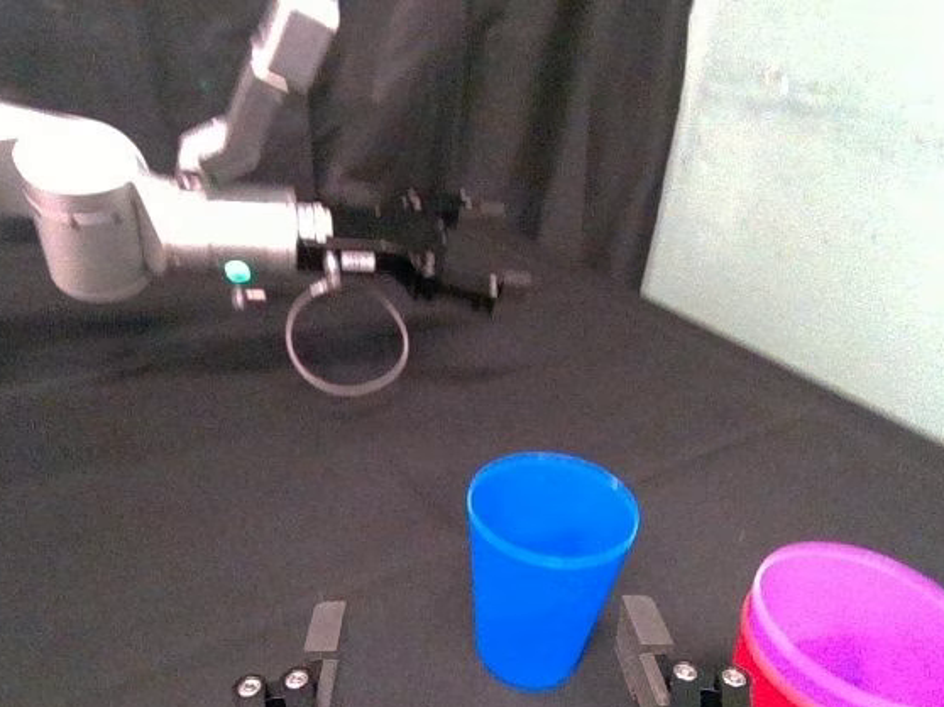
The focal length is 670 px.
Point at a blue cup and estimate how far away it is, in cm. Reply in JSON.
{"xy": [552, 567], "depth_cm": 22.4}
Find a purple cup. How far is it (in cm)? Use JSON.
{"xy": [858, 640], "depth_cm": 22.5}
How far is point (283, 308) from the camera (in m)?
0.592
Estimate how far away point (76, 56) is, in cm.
68.5
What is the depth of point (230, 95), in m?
0.745
